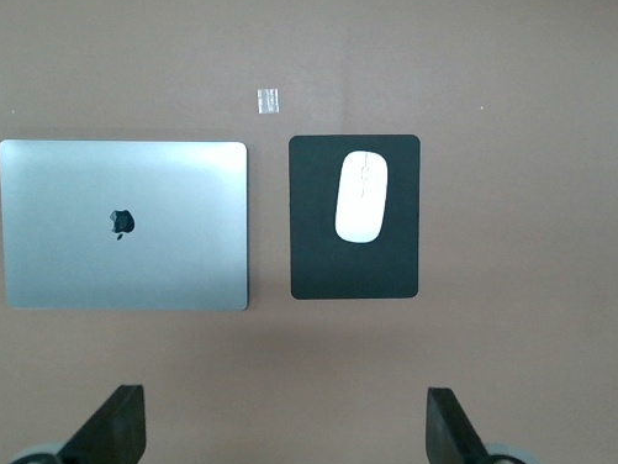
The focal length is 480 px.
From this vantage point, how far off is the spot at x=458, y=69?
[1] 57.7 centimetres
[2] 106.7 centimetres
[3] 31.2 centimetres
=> [1] 57.7 centimetres
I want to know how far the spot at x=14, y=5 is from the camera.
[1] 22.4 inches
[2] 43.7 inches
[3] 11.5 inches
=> [1] 22.4 inches
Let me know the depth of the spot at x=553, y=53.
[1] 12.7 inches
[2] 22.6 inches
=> [2] 22.6 inches
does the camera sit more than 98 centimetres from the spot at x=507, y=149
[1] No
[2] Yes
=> [1] No
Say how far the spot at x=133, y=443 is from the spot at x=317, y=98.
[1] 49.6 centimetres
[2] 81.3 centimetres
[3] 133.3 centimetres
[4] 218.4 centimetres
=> [1] 49.6 centimetres
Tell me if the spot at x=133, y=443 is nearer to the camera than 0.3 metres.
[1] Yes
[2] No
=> [1] Yes
